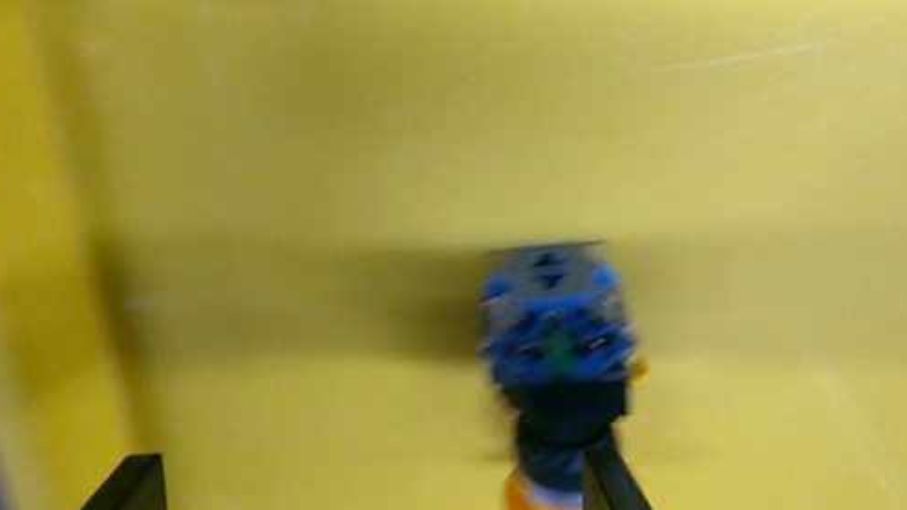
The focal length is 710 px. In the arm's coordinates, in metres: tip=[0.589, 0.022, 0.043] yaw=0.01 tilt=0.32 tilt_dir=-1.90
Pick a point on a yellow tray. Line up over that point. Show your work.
Yellow tray: at (381, 4)
Going straight down, the gripper lands at: (400, 341)
Gap right in the image ≈ -0.002 m
Gap up in the image ≈ 0.097 m
Image right, in the arm's axes = (cos(yaw), sin(yaw)) = (cos(0.01), sin(0.01)) = (1.000, 0.010)
Image up, in the arm's axes = (-sin(yaw), cos(yaw)) = (-0.010, 1.000)
Move = gap right * image right + gap up * image up = -0.002 * (1.000, 0.010) + 0.097 * (-0.010, 1.000) = (-0.003, 0.097) m
New position = tip + move = (0.589, 0.022) + (-0.003, 0.097) = (0.586, 0.119) m
Distance to move = sqrt((-0.003)^2 + 0.097^2) = 0.097 m
Lined up to begin with (within 0.02 m)? 0.097 >= 0.02, so no
